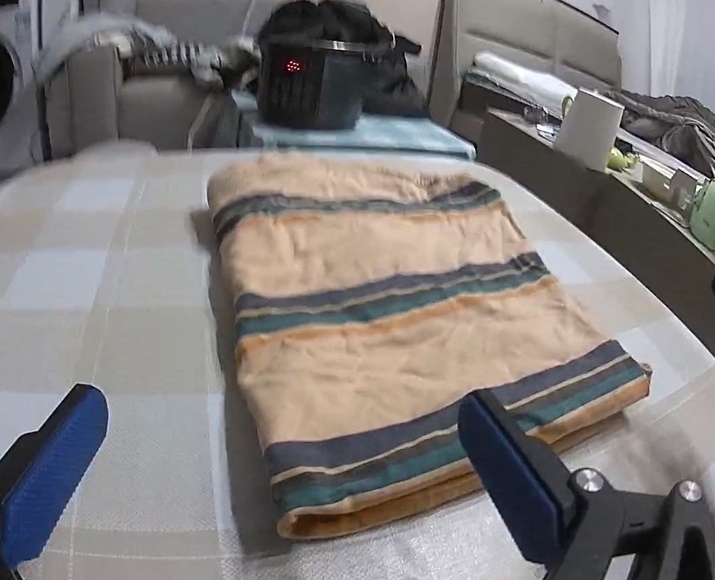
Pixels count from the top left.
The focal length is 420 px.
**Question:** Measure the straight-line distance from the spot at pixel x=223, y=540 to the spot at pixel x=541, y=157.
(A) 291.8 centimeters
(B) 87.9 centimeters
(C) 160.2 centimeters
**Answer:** (B)

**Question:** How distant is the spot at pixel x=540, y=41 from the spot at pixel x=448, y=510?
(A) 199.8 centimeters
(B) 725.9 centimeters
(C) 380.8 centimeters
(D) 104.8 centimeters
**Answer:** (C)

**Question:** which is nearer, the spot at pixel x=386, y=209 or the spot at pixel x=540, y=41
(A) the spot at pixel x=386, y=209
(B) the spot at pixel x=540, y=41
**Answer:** (A)

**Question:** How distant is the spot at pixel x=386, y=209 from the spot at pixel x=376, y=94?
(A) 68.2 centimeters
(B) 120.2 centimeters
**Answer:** (B)

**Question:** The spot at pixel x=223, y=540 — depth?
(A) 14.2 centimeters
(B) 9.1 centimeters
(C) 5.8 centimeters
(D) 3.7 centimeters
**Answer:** (A)

